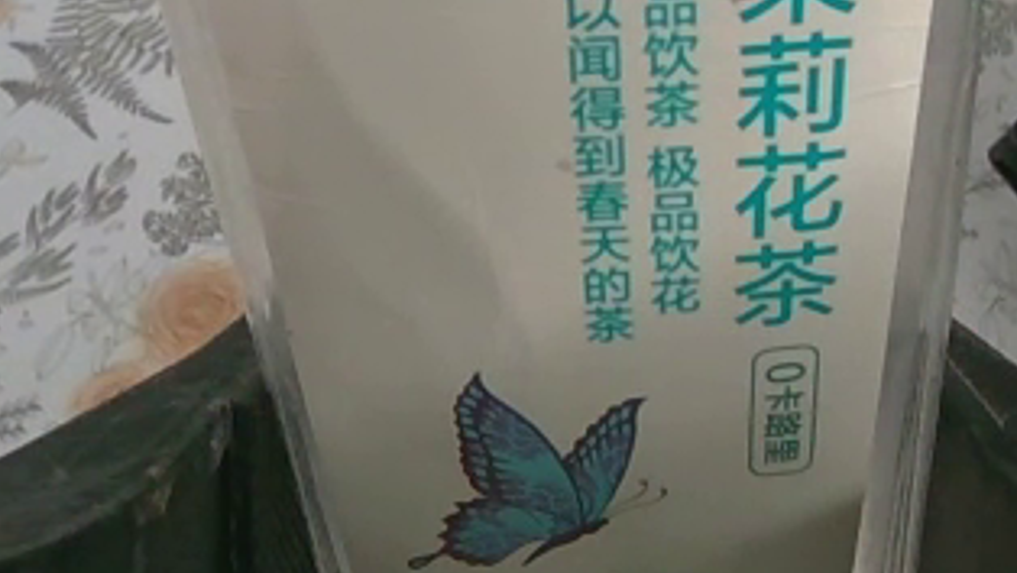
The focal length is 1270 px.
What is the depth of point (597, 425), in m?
0.096
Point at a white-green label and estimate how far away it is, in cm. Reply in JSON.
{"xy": [568, 11], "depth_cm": 8.1}
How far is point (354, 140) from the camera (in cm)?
8.6
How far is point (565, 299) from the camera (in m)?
0.091
